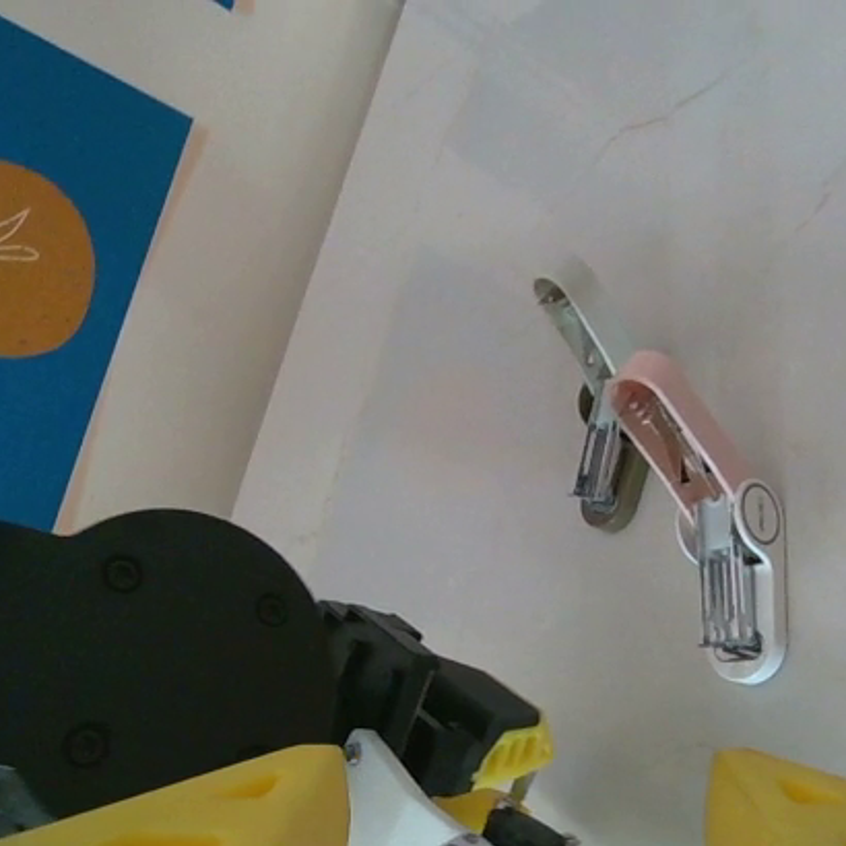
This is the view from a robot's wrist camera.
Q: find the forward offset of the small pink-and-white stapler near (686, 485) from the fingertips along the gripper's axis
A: I'd say 7.1 inches.
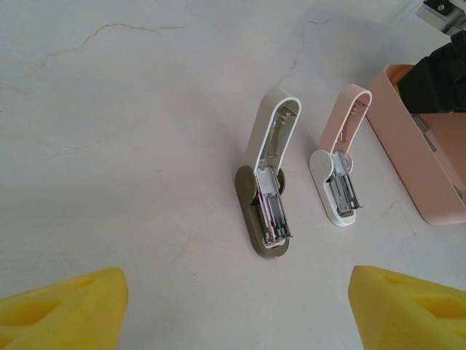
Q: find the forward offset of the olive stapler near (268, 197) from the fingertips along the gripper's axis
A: I'd say 4.0 inches.
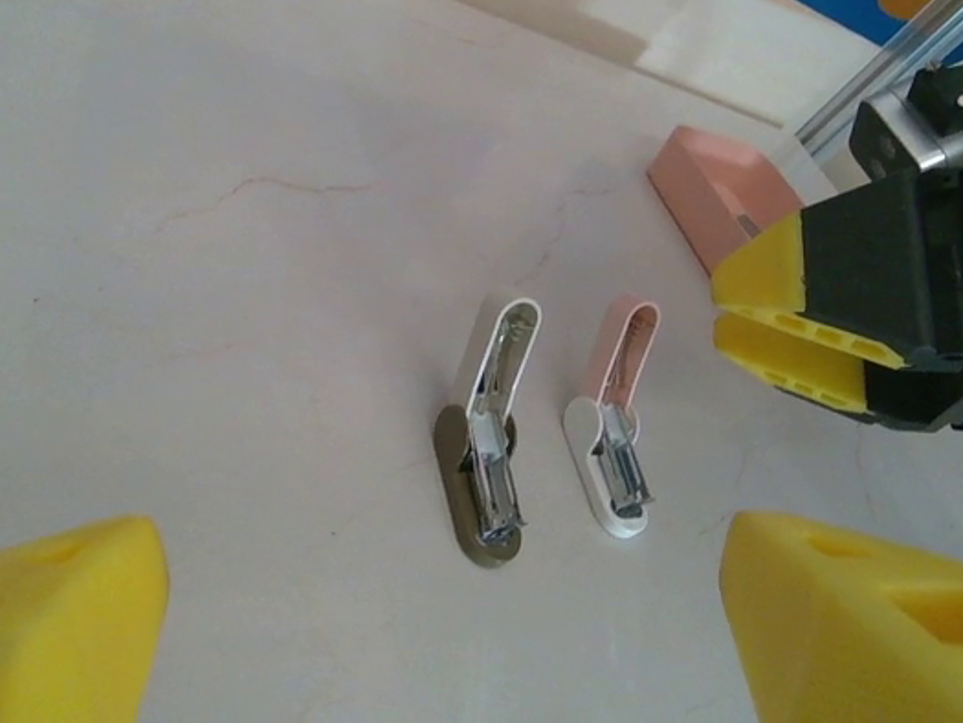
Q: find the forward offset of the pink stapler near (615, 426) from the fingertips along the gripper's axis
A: I'd say 8.6 inches.
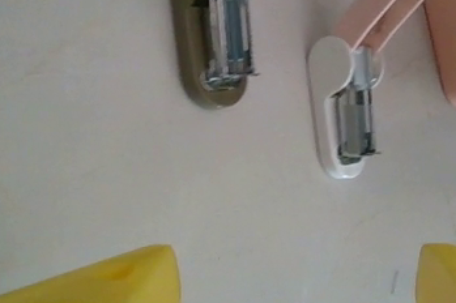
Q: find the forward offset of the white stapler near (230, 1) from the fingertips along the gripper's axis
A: I'd say 4.5 inches.
